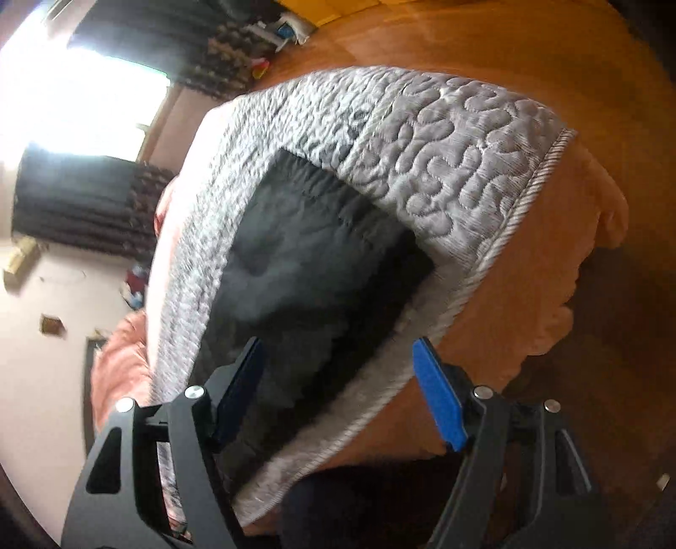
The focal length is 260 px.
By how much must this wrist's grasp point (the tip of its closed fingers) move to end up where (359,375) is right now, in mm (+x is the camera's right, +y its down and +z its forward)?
(20, 57, 104)

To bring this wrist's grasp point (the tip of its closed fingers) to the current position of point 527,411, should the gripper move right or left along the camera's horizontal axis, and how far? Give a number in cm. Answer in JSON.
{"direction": "right", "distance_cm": 6.4}

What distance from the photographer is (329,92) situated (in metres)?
0.31

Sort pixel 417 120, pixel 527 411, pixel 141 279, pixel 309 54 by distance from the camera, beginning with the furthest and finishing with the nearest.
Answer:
pixel 141 279 > pixel 309 54 > pixel 417 120 > pixel 527 411

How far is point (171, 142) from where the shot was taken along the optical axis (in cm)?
243.8

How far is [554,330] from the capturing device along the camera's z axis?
0.30m

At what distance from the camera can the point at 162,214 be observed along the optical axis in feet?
5.57

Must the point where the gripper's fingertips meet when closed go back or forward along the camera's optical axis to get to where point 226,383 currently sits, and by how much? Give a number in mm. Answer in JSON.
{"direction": "back", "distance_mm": 45}

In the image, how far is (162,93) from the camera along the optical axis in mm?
2086

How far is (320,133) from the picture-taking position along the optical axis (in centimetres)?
31.0

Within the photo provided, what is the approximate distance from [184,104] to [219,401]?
3626 millimetres

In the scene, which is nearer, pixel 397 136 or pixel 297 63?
pixel 397 136

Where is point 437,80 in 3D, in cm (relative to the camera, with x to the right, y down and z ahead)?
(11.0, -21.6, 20.8)

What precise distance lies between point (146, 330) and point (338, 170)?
1.78 m

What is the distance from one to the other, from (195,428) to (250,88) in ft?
12.24

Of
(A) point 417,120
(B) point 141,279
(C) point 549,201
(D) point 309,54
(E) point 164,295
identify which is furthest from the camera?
(B) point 141,279

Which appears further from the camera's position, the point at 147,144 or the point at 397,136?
the point at 147,144

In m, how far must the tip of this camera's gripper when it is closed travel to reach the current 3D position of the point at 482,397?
0.08

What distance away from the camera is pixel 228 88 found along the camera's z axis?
7.955 feet

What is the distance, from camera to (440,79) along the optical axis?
20.6cm

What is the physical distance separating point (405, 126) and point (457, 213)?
4.33 inches

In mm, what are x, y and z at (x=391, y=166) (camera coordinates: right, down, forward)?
(54, -110, 238)

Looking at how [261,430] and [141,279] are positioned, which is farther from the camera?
[141,279]

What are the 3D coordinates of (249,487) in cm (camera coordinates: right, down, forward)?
(-15.4, 37.1, 32.4)

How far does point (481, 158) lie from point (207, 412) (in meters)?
0.25

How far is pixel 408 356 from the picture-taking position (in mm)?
210

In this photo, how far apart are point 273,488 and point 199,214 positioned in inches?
26.60
